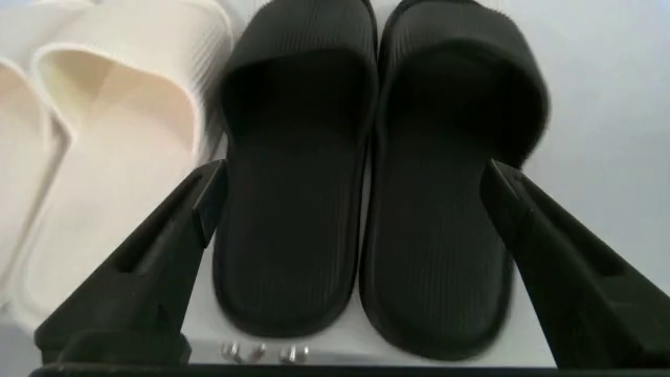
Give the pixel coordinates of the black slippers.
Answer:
(419, 209)

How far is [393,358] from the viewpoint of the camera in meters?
0.206
